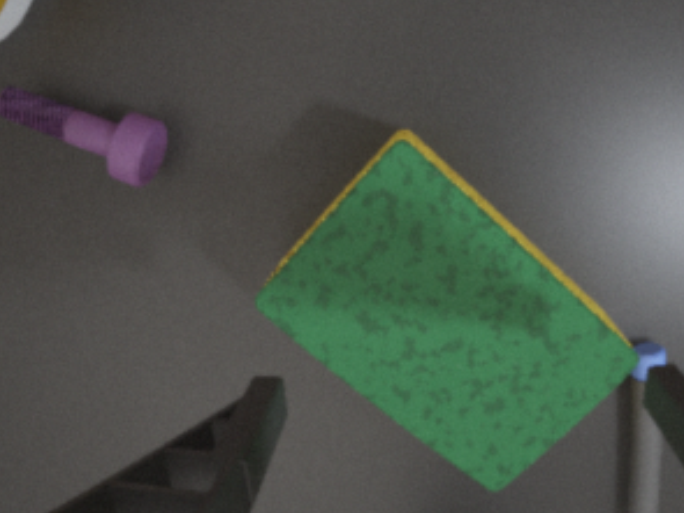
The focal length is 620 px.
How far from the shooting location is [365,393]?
0.180 m

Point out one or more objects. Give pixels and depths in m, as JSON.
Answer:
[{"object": "sponge", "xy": [446, 316], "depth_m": 0.170}, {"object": "bolt", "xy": [124, 142], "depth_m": 0.185}, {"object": "marker", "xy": [643, 451], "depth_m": 0.207}]

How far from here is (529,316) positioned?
0.167 m

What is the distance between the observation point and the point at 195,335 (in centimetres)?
22.6

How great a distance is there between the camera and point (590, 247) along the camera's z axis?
0.655ft

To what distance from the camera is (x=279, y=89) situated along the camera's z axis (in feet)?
0.647

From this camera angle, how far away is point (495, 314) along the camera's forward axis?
0.552ft
